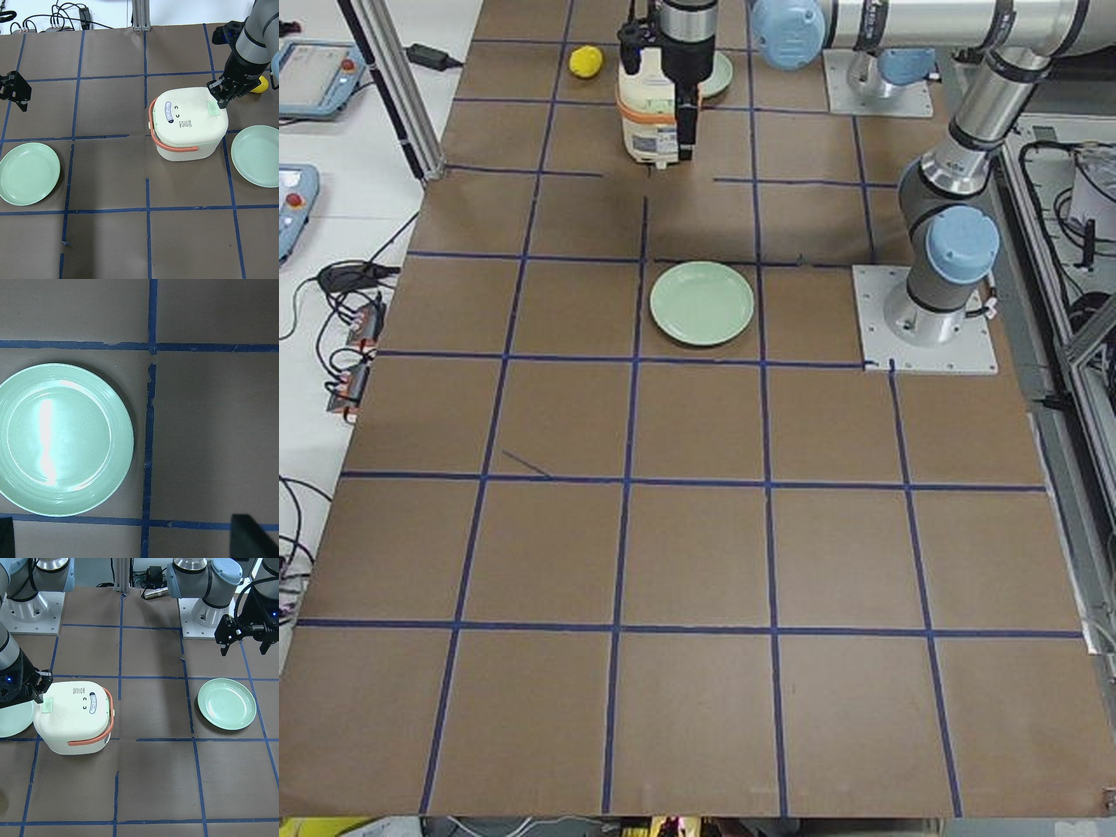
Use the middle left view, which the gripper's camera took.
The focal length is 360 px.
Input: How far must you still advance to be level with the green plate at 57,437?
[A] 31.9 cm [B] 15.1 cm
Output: A
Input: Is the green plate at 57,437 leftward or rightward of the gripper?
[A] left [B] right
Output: A
